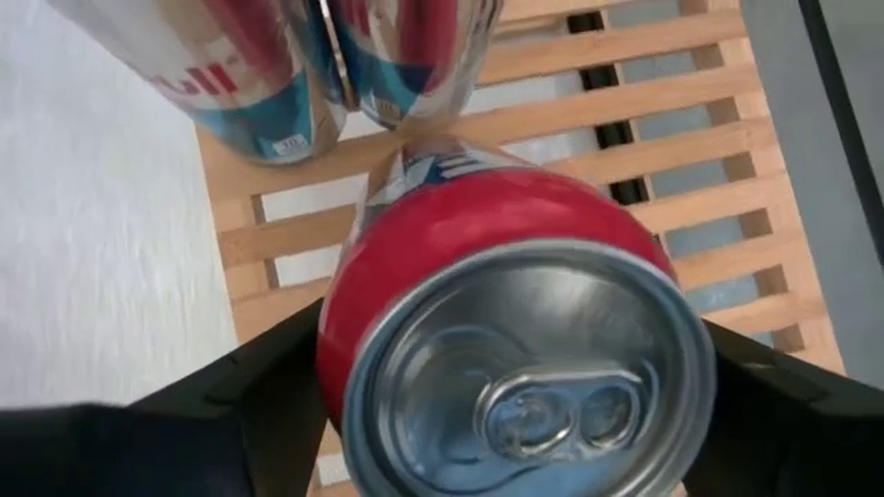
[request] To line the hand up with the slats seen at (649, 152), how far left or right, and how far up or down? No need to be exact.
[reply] 8 centimeters right and 3 centimeters up, roughly.
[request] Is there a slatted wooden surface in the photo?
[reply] Yes, there is a slatted wooden surface in the photo.
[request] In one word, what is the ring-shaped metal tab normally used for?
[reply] Opening
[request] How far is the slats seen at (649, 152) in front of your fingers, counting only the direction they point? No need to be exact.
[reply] 11 centimeters.
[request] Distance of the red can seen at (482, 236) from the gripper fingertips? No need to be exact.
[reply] About 5 centimeters straight-line.
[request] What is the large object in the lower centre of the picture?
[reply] It is a metal beverage can with a pull tab.
